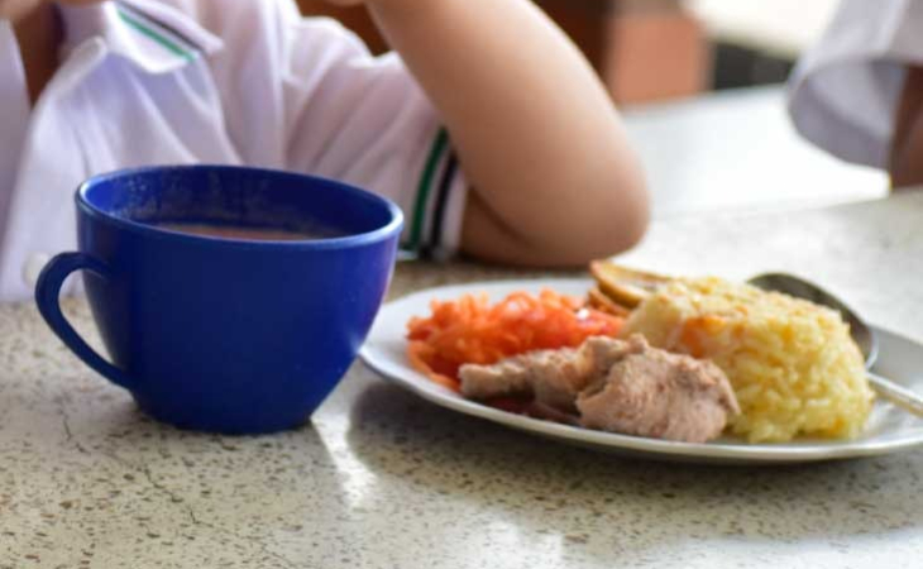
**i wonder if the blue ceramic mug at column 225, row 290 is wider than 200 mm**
no

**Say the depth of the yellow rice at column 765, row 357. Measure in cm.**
about 84.1 cm

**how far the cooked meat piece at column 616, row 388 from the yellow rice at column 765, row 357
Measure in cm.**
about 6.6 cm

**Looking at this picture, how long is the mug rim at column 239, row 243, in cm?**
about 11.4 cm

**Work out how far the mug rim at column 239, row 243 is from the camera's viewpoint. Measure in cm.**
about 78.6 cm

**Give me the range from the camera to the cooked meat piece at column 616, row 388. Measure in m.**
about 0.807 m

